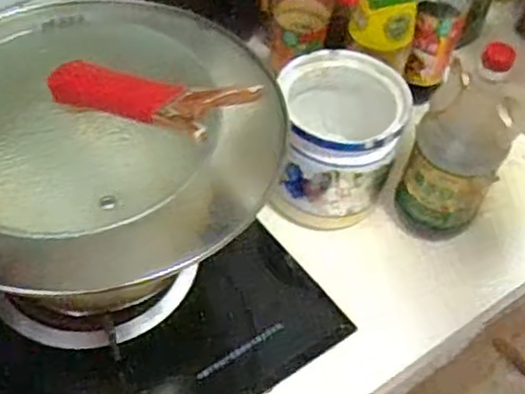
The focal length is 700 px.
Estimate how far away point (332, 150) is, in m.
0.67
